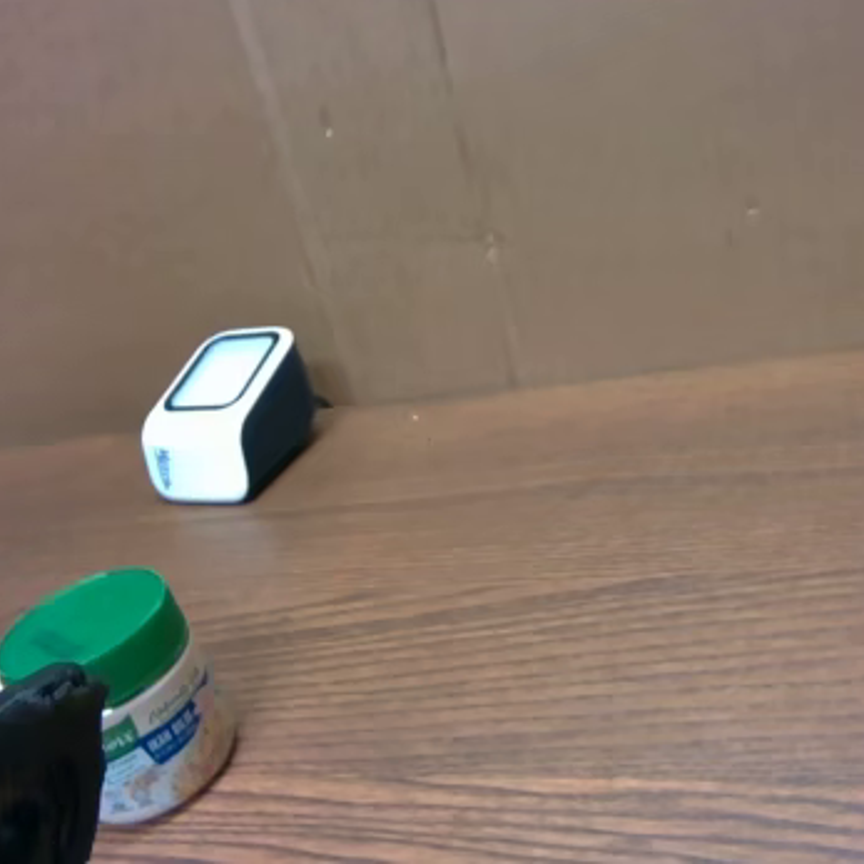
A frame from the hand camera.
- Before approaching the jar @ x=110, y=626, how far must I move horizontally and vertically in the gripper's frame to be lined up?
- Shift 16.3cm left and 13.5cm down.
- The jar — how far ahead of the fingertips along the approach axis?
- It's 17.7cm.
